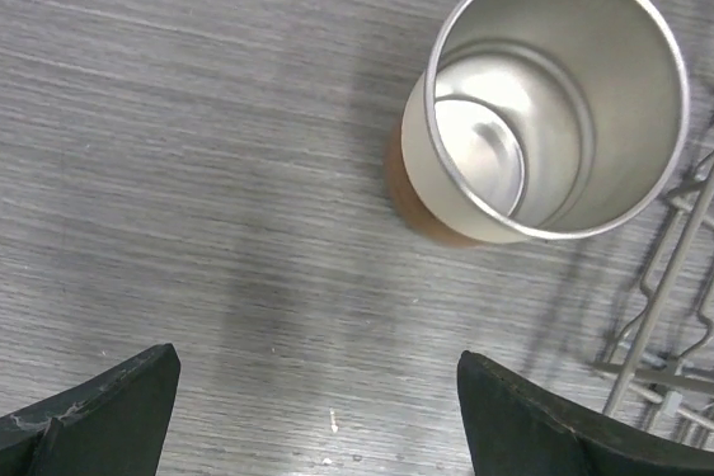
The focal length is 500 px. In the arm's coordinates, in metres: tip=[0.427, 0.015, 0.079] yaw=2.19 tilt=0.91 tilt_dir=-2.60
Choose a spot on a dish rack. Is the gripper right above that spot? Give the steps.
Dish rack: pixel (681, 389)
Going straight down, the gripper lands at: (303, 344)
Gap right in the picture ≈ 0.174 m
Gap up in the picture ≈ -0.020 m
Picture right, in the arm's axes = (cos(yaw), sin(yaw)) = (cos(2.19), sin(2.19)) = (-0.580, 0.814)
Picture up, in the arm's axes = (-sin(yaw), cos(yaw)) = (-0.814, -0.580)
Move = gap right × picture right + gap up × picture up = 0.174 × (-0.580, 0.814) + (-0.020) × (-0.814, -0.580) = (-0.085, 0.153) m
New position = tip + move = (0.427, 0.015) + (-0.085, 0.153) = (0.342, 0.168) m
Length of the move = √((-0.085)² + 0.153²) = 0.175 m
Lined up (within 0.02 m)? 0.175 ≥ 0.02, so no
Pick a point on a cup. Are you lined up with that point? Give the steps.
Cup: pixel (543, 128)
Going straight down, the gripper lands at: (303, 344)
Gap right in the picture ≈ 0.094 m
Gap up in the picture ≈ 0.089 m
Picture right, in the arm's axes = (cos(yaw), sin(yaw)) = (cos(2.19), sin(2.19)) = (-0.580, 0.814)
Picture up, in the arm's axes = (-sin(yaw), cos(yaw)) = (-0.814, -0.580)
Move = gap right × picture right + gap up × picture up = 0.094 × (-0.580, 0.814) + 0.089 × (-0.814, -0.580) = (-0.127, 0.025) m
New position = tip + move = (0.427, 0.015) + (-0.127, 0.025) = (0.300, 0.040) m
Length of the move = √((-0.127)² + 0.025²) = 0.129 m
Lined up (within 0.02 m)? 0.129 ≥ 0.02, so no
